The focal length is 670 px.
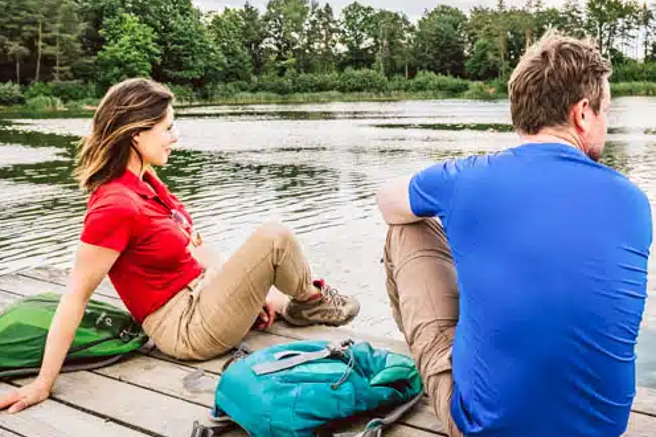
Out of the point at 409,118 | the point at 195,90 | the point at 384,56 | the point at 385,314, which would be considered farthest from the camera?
the point at 384,56

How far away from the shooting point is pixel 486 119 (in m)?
28.9

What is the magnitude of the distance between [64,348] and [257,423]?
975 millimetres

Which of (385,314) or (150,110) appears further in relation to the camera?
(385,314)

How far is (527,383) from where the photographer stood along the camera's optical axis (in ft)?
5.73

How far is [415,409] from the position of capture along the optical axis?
8.10ft

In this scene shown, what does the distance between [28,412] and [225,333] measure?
76cm

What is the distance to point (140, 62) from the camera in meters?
60.3

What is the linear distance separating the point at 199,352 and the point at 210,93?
6174cm

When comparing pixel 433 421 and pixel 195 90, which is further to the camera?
pixel 195 90

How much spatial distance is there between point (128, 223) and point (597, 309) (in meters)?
1.82

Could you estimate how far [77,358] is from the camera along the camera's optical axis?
3048mm

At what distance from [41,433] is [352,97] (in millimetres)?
58079

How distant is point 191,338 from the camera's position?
9.87 ft

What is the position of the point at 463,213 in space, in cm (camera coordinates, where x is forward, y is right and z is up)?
(184, 38, 1)

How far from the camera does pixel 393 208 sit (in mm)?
2135

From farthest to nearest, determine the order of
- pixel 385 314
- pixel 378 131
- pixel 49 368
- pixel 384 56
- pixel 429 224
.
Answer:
pixel 384 56 → pixel 378 131 → pixel 385 314 → pixel 49 368 → pixel 429 224

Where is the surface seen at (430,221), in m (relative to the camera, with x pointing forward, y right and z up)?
(2.25, 0.35, -0.01)

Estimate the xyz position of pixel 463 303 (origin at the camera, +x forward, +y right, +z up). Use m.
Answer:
(1.91, 0.39, -0.24)

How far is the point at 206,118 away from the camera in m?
35.3

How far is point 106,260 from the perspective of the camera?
2.71m

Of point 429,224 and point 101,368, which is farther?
point 101,368

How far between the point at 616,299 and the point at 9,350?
2.45 meters
